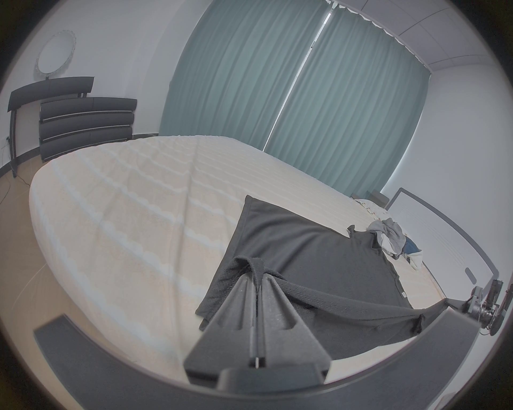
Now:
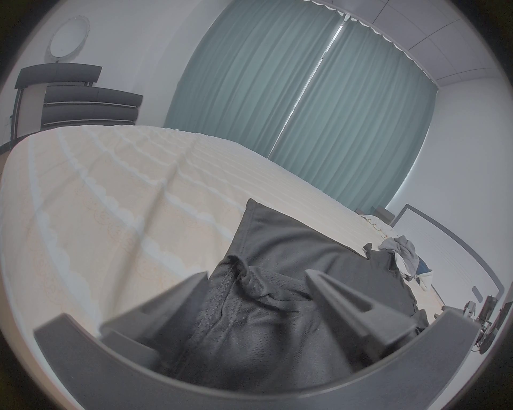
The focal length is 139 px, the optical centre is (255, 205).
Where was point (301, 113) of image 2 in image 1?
[293, 104]
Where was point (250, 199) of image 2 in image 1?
[247, 196]
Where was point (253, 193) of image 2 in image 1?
[250, 190]
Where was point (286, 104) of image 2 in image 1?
[278, 96]
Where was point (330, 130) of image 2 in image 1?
[322, 119]
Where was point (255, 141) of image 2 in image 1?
[251, 135]
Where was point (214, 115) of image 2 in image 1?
[209, 112]
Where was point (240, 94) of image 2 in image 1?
[232, 90]
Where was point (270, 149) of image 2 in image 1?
[265, 141]
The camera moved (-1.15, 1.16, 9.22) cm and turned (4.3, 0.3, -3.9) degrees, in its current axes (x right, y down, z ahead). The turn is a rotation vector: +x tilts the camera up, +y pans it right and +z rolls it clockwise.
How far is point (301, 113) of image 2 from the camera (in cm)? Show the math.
In image 1: (293, 104)
Lens distortion: too large to triangulate
Depth ~ 131.6 cm
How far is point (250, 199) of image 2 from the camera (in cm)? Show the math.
In image 1: (247, 196)
Lens distortion: small
Corrected for the turn = (247, 196) rotated by (-4.3, -0.3, 3.9) degrees = (247, 206)
Parallax in y = 206 - 199 = 7 px, too small to triangulate
Depth ~ 27.3 cm
